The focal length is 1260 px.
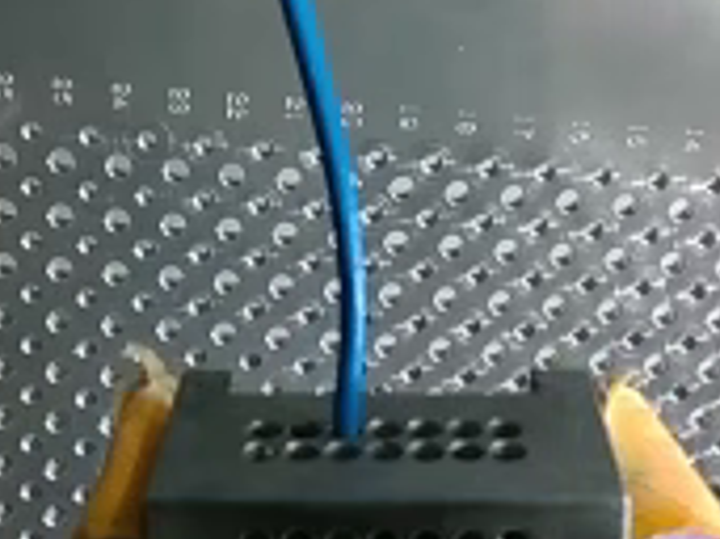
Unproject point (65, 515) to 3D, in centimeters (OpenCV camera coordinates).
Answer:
(-11.3, 9.5, 48.8)

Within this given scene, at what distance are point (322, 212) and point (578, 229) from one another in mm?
92

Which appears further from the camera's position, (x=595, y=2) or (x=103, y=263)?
(x=103, y=263)

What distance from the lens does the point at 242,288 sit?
459 millimetres

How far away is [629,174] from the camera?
0.446m

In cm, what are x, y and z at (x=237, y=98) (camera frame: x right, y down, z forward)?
(-4.2, -5.9, 43.6)

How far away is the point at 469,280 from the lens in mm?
458

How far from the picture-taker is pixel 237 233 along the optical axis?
45.3 centimetres

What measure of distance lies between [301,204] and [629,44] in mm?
126

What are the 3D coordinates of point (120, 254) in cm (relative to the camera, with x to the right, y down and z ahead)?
(-8.6, -0.5, 45.4)

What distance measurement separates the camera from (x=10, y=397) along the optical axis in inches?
18.56

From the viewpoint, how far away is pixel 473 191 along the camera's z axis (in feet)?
1.468

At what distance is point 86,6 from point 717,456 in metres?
0.284

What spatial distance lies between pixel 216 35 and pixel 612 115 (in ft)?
0.456

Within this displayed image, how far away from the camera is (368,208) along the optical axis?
0.452 metres

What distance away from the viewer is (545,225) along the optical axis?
45.4 centimetres

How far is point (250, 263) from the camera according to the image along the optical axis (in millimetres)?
456

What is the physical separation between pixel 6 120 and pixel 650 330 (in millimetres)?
242

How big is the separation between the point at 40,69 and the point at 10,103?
0.016 m
